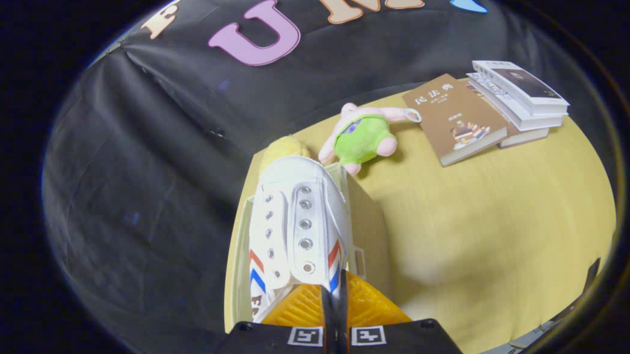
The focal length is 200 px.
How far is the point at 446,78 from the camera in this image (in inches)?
14.92

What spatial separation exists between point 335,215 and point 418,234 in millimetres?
243

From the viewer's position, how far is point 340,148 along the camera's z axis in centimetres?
41.4

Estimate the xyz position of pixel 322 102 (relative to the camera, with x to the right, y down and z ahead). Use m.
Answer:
(0.021, -0.337, 0.725)

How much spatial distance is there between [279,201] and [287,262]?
2.18 inches

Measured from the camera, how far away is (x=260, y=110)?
767 mm

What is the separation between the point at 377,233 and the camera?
0.283 m

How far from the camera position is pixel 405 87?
618 mm

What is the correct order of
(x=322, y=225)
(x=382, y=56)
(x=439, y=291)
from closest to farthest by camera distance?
(x=322, y=225) → (x=439, y=291) → (x=382, y=56)

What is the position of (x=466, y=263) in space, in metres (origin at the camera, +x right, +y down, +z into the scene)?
(0.249, 0.159, 0.225)

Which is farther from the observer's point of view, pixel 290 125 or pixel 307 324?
pixel 290 125

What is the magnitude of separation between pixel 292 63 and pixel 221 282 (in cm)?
102.1

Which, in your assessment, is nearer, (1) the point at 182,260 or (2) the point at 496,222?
(2) the point at 496,222

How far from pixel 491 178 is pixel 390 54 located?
1.821 feet

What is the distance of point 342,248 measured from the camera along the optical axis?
0.138 metres

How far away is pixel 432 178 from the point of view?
345 mm

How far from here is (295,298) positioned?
3.91 inches

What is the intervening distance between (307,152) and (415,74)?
1.725 ft

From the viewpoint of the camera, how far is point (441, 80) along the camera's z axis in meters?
0.389

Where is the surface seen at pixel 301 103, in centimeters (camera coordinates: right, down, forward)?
(-6.1, -33.6, 73.7)

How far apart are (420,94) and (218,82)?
731 millimetres

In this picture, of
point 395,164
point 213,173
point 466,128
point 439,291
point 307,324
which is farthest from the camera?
point 213,173
